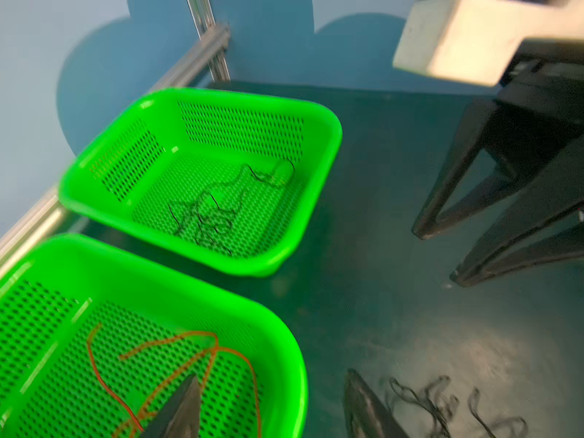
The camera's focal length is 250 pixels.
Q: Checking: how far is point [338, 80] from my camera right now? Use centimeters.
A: It's about 59.6 cm away.
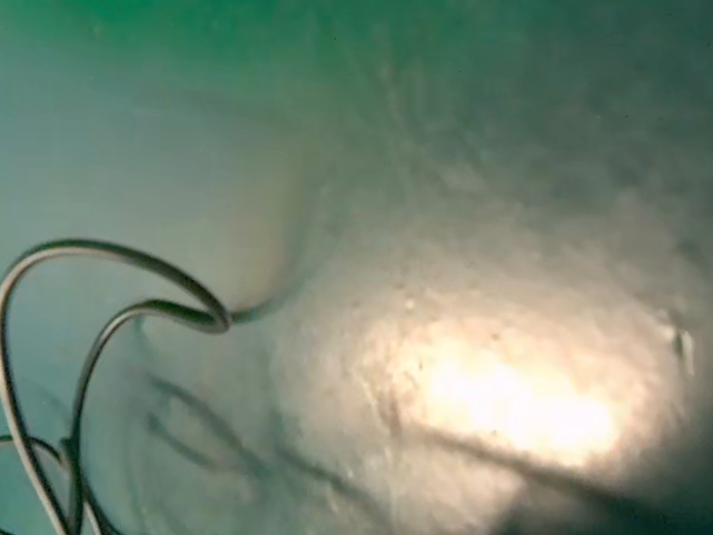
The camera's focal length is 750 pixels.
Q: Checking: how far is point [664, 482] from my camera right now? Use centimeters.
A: It's about 7.7 cm away.
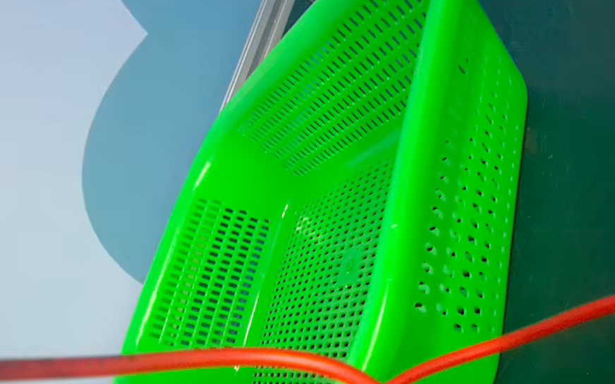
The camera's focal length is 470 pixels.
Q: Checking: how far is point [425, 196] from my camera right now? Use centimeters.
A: It's about 16.9 cm away.
